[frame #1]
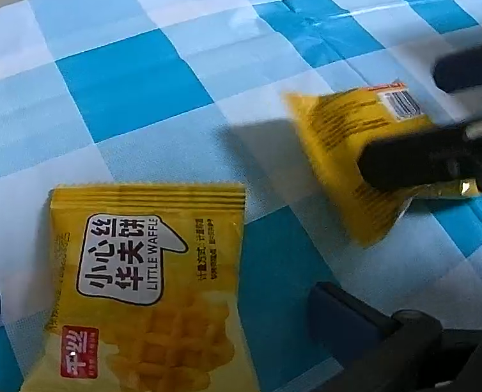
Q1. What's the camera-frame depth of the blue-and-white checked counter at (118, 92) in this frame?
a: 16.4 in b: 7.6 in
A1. b

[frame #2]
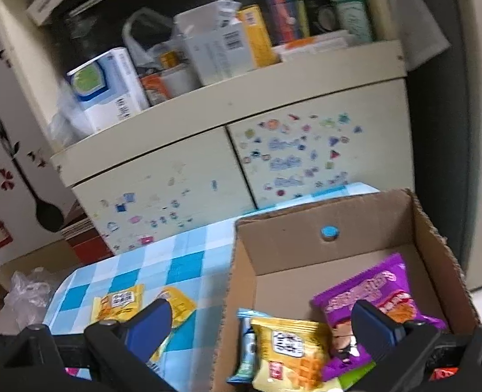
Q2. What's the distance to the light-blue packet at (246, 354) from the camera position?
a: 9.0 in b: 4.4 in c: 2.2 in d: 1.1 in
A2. a

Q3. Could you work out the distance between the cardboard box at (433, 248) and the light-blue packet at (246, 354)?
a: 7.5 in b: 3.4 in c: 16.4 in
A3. a

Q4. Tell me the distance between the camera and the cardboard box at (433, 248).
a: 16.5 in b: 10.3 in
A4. b

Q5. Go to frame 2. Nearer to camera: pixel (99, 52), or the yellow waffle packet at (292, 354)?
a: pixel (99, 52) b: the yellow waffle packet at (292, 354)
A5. b

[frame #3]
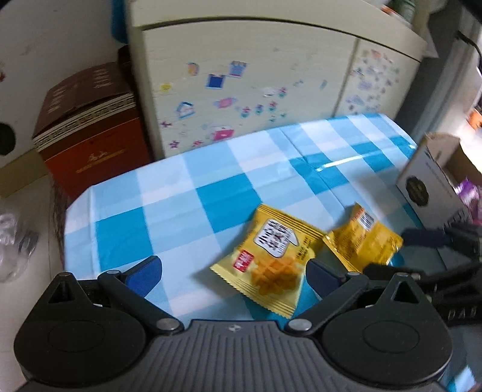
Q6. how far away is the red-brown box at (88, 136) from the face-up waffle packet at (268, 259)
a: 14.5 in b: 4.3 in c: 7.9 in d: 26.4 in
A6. a

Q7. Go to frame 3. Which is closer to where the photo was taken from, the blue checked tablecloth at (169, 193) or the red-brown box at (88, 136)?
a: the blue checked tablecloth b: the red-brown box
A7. a

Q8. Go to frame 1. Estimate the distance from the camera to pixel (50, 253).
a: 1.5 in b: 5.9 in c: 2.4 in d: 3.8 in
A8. b

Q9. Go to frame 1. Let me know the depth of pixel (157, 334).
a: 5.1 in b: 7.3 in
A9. a

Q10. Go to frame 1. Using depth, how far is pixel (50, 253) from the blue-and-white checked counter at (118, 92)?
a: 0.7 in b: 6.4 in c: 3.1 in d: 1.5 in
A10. c

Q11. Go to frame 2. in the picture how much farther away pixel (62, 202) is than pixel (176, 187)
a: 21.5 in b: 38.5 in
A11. a

